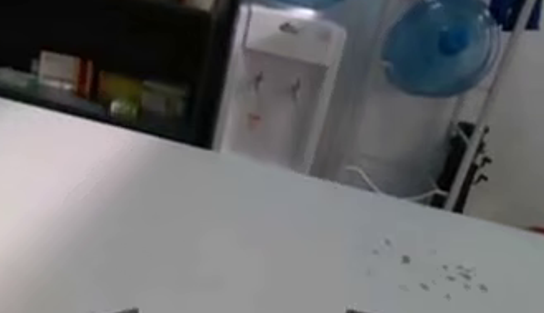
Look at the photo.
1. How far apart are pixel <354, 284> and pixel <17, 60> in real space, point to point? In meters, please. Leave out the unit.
1.85
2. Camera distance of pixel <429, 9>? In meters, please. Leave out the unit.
1.53
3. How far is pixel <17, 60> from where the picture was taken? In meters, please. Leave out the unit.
1.93
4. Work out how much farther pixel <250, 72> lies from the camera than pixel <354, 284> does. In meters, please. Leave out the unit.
1.09
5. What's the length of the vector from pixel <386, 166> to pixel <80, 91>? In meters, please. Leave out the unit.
1.12
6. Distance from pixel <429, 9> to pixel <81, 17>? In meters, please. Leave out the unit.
1.14
